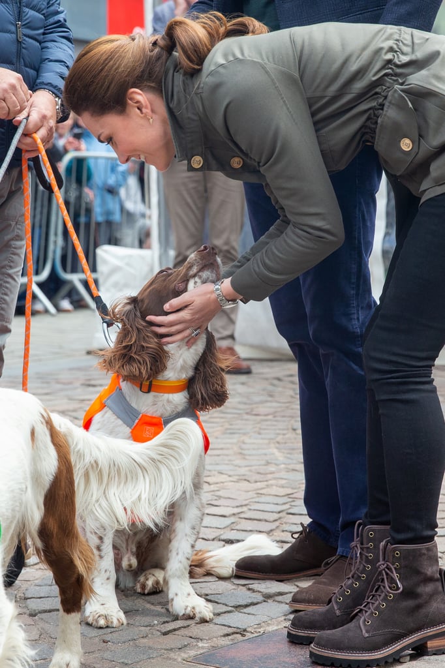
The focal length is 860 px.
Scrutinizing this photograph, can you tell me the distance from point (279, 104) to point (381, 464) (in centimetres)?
107

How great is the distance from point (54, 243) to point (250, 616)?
30.0 feet

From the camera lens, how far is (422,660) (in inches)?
93.9

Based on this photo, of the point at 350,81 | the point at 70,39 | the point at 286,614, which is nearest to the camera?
the point at 350,81

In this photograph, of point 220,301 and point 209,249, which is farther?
point 209,249

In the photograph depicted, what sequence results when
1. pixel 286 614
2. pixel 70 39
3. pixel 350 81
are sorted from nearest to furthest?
pixel 350 81
pixel 286 614
pixel 70 39

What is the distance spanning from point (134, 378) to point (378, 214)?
4.67 meters

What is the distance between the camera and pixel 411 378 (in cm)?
240

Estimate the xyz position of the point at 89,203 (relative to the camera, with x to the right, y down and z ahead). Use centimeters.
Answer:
(-176, -173, 1149)

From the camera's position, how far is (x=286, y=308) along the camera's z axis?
3.16m

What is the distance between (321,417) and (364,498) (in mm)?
406

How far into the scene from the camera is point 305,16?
9.52 ft

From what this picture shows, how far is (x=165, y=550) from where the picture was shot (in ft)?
10.9

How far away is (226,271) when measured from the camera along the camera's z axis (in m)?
2.90

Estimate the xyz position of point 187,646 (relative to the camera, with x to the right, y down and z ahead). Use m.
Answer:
(-0.10, 0.93, 2.58)

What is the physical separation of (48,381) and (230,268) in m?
4.41

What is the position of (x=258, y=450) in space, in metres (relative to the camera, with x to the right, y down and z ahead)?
(0.21, 0.68, 5.02)

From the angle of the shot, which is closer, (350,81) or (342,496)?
(350,81)

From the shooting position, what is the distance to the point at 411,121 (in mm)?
2297

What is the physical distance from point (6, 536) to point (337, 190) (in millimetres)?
1505

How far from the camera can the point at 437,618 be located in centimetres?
243

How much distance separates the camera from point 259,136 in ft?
7.50
